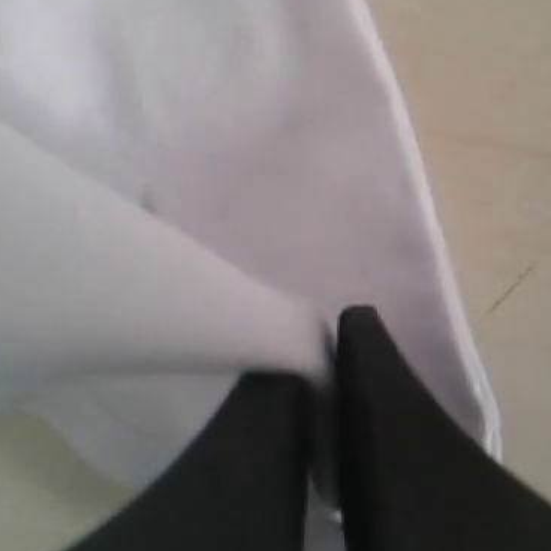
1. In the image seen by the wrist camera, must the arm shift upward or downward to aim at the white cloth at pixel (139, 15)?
Up.
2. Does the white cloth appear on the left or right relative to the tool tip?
Left.
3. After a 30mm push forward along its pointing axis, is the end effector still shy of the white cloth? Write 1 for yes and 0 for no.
1
